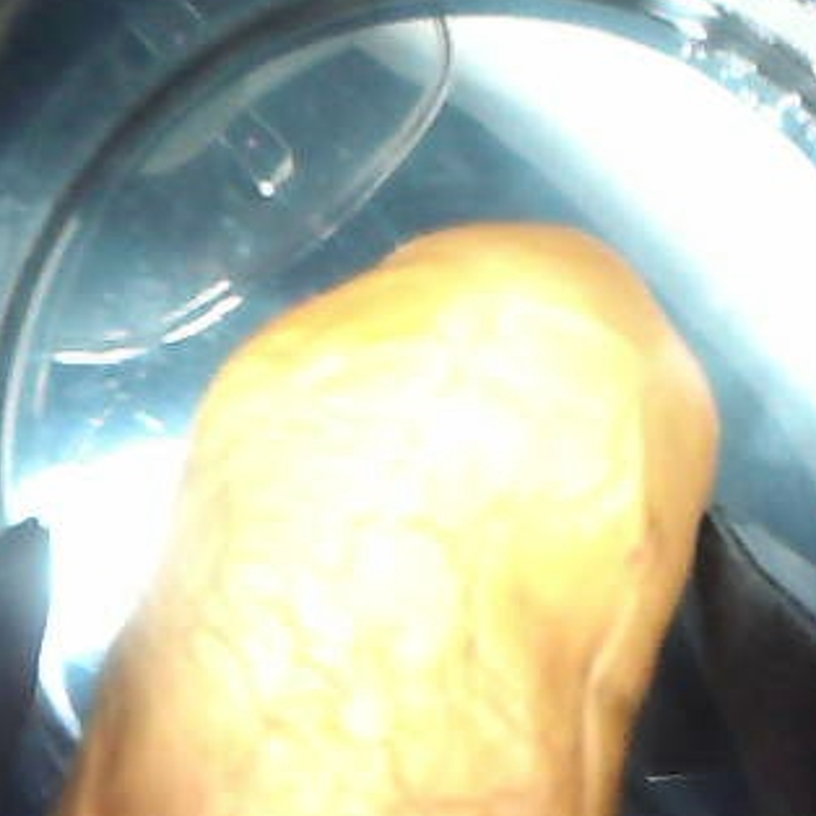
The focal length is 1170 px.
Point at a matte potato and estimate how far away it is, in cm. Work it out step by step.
Pixel: (406, 586)
Endpoints: (171, 526), (652, 658)
Size in the image = √((652 - 171)² + (658 - 526)²) = 499 px
Real size ≈ 4.0 cm
Depth = focal length · real size / size in the image = 1170 · 4.0 / 499 = 9.4 cm
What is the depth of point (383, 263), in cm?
10.4
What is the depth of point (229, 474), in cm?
9.5
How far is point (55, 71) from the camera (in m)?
0.159
